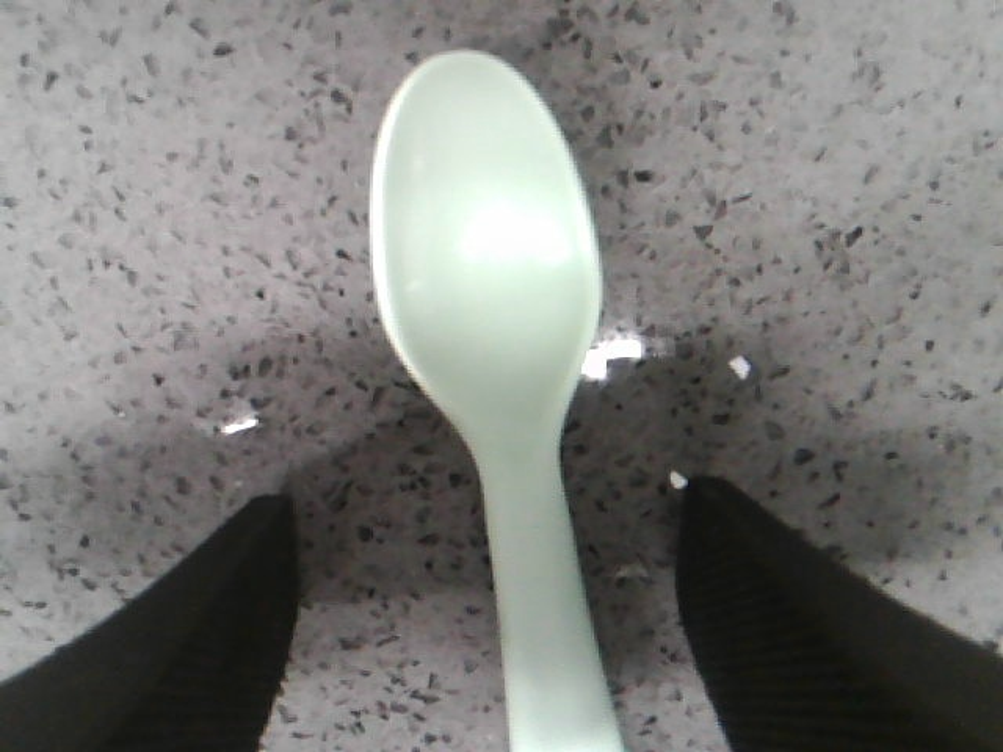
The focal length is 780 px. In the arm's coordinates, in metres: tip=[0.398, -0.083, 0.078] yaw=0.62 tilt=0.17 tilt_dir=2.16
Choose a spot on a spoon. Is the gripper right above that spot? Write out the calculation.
Spoon: pixel (486, 257)
Going straight down, the gripper lands at: (484, 531)
Error right in the image ≈ 0.000 m
Error up in the image ≈ 0.043 m
Image right, in the arm's axes = (cos(yaw), sin(yaw)) = (cos(0.62), sin(0.62)) = (0.814, 0.581)
Image up, in the arm's axes = (-sin(yaw), cos(yaw)) = (-0.581, 0.814)
Move = error right × image right + error up × image up = 0.000 × (0.814, 0.581) + 0.043 × (-0.581, 0.814) = (-0.025, 0.035) m
Target = tip + move = (0.398, -0.083) + (-0.025, 0.035) = (0.373, -0.048) m
Length of the move = √((-0.025)² + 0.035²) = 0.043 m
Lined up (within 0.02 m)? 0.043 ≥ 0.02, so no
